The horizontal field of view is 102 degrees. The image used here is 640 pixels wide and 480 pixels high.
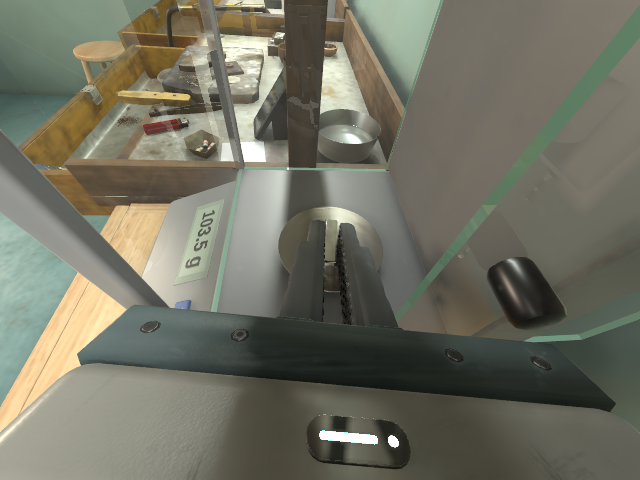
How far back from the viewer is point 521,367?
2.72 inches

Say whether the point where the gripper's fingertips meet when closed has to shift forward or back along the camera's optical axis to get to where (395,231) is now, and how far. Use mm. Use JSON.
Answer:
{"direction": "forward", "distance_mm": 44}

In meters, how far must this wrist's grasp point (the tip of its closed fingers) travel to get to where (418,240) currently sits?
0.082

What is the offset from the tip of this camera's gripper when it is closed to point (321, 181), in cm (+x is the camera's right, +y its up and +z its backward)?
(-0.7, 6.2, -8.2)

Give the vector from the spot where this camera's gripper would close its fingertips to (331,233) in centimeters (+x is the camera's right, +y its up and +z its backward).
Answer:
(0.1, 0.2, -0.8)

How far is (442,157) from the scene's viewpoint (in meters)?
0.192

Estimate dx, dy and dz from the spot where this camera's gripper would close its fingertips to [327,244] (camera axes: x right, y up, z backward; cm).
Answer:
(-0.3, -0.7, -0.1)

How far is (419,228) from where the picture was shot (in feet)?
0.748

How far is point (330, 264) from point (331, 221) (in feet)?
0.138

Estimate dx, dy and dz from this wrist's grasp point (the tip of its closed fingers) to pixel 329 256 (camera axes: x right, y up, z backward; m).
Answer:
(-0.001, -0.016, 0.006)

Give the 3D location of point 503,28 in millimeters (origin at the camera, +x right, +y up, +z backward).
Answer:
(96, 110, -135)

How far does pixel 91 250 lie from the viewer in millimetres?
71

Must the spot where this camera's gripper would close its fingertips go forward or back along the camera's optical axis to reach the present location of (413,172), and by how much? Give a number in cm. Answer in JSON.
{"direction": "forward", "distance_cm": 3.0}

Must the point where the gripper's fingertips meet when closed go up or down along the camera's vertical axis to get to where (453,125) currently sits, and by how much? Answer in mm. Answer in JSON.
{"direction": "up", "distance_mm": 75}

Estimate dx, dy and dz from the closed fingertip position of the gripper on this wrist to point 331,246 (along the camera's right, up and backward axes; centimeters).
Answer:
(0.0, -0.9, 0.0)

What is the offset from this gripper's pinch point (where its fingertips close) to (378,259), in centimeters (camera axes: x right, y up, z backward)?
(3.9, -1.9, -0.3)

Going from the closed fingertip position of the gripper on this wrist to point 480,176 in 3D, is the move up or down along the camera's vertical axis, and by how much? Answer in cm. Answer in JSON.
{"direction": "up", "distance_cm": 3.4}

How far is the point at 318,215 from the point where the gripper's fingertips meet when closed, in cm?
3.5
